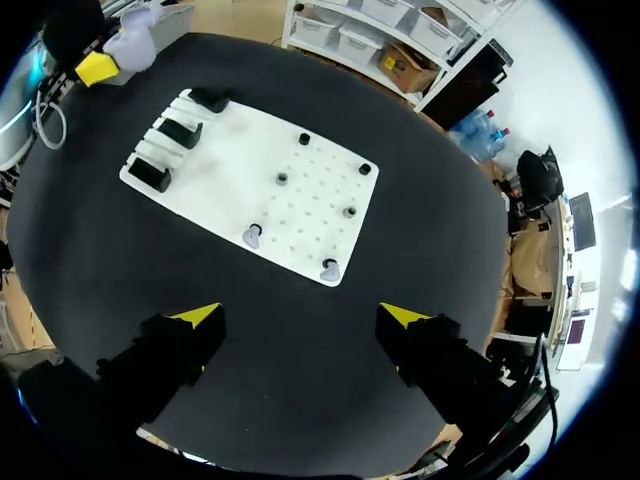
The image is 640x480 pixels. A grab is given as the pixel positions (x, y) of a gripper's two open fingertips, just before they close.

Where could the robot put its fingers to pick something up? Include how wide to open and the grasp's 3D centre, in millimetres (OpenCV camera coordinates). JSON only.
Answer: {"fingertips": [[318, 256], [330, 287]], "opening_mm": 33, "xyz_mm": [16, 38, 205]}

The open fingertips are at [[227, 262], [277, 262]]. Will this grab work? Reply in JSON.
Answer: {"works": false, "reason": "slips"}

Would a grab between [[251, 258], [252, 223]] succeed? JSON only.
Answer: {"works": true}

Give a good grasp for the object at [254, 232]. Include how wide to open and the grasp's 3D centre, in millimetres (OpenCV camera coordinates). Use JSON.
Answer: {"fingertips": [[233, 240], [270, 240]], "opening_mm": 35, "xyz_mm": [-53, 7, 195]}

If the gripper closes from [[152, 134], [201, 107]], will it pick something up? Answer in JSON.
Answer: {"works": false, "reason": "slips"}

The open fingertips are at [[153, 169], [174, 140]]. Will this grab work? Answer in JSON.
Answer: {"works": false, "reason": "finger_hits_object"}

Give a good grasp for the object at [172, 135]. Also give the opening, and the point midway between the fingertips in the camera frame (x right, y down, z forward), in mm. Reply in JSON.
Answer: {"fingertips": [[172, 151], [193, 125]], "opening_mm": 42, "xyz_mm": [-146, -111, 197]}

